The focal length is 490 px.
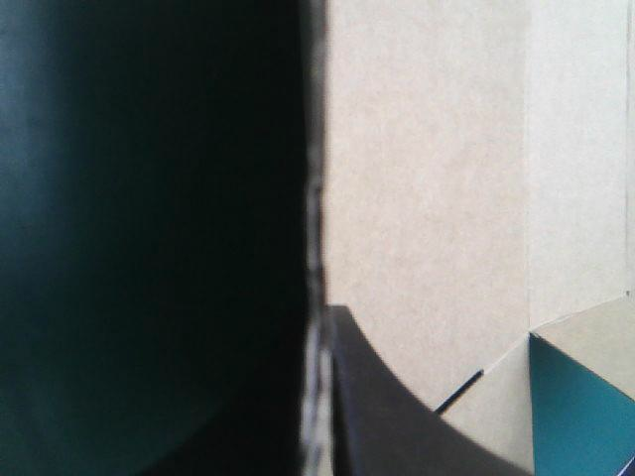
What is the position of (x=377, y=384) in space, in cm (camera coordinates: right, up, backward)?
(1.1, -2.8, -8.1)

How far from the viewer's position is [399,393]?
79mm

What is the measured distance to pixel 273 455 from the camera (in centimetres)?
6.2

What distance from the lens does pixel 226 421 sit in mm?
71

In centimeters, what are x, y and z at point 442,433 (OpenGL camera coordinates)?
(1.7, -3.0, -6.7)

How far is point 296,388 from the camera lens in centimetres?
8.3

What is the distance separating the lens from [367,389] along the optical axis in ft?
0.262

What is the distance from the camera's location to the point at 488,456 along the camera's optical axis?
0.199ft

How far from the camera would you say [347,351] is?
93 millimetres

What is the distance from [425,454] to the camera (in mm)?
61

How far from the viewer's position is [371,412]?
73mm
